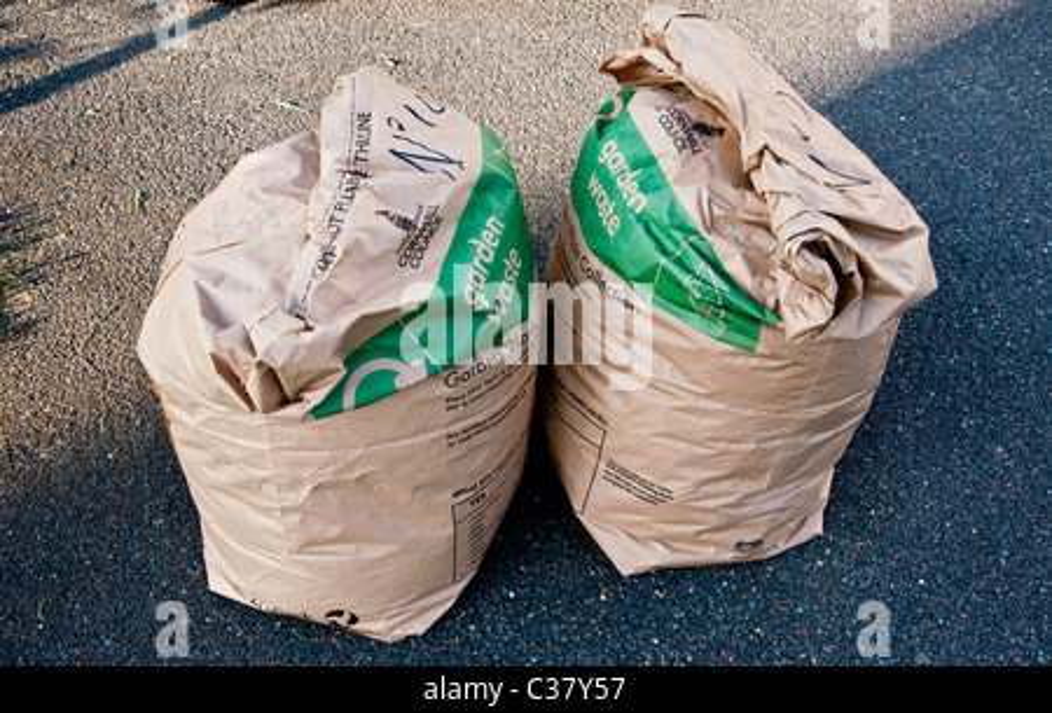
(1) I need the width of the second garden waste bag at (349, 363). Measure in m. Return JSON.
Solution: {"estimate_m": 0.44}
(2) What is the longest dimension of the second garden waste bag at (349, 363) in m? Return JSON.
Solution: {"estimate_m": 0.62}
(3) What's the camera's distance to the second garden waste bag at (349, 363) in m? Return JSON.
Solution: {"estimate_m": 1.41}
